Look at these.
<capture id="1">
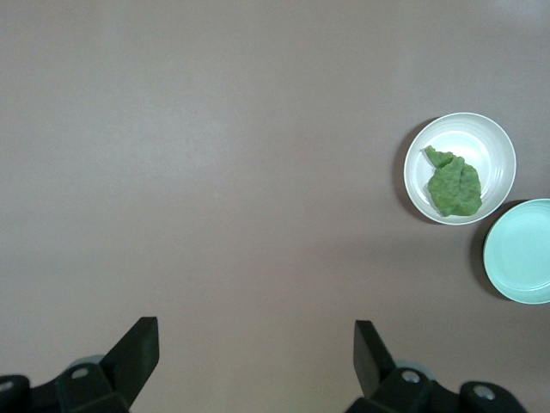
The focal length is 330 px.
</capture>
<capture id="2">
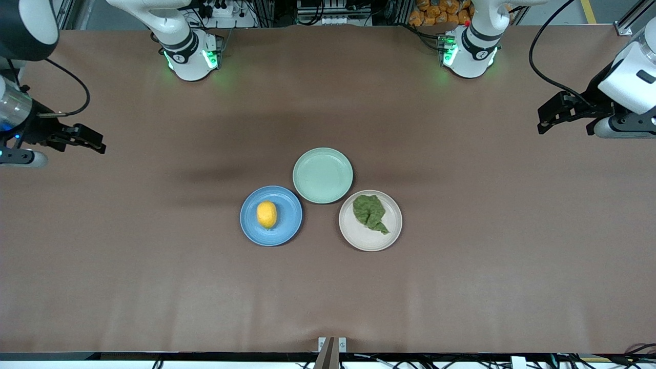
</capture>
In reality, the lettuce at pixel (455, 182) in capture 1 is 93 mm wide.
